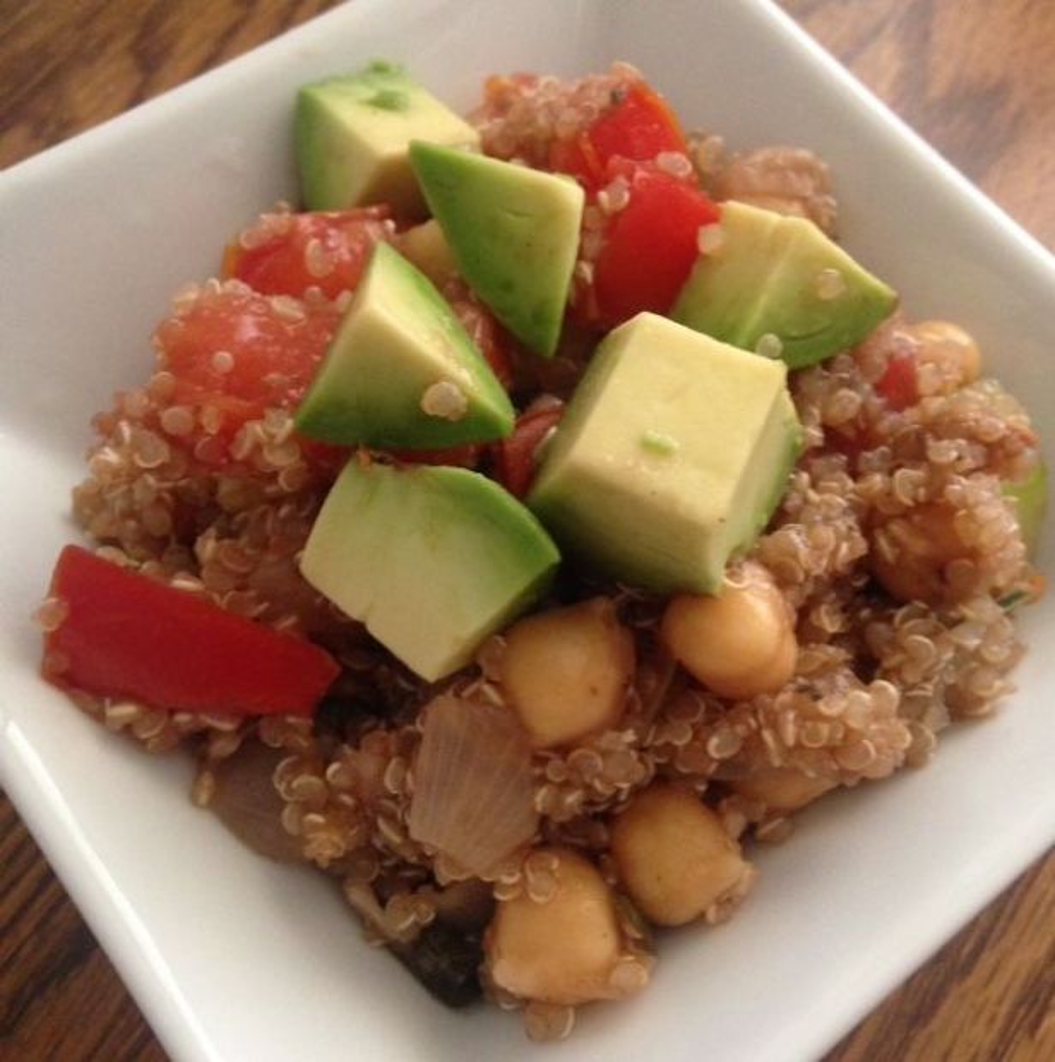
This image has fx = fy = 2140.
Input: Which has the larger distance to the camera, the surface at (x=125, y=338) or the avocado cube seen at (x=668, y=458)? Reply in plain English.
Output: In terms of distance to the camera, between the surface at (x=125, y=338) and the avocado cube seen at (x=668, y=458) the larger belongs to the surface at (x=125, y=338).
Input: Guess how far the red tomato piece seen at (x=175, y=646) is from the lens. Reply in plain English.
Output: The red tomato piece seen at (x=175, y=646) has a depth from the camera of 190 mm.
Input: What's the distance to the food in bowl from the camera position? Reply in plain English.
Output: The food in bowl has a depth from the camera of 185 mm.
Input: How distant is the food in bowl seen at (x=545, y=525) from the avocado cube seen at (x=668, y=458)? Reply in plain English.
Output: A string stretched from the avocado cube seen at (x=668, y=458) to the food in bowl seen at (x=545, y=525) would measure 13 mm.
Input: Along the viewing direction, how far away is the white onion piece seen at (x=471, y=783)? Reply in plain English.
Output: The distance between the lens and the white onion piece seen at (x=471, y=783) is 182 mm.
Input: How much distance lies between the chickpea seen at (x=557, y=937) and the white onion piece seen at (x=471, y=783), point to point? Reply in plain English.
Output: The distance separating the chickpea seen at (x=557, y=937) and the white onion piece seen at (x=471, y=783) is roughly 15 mm.
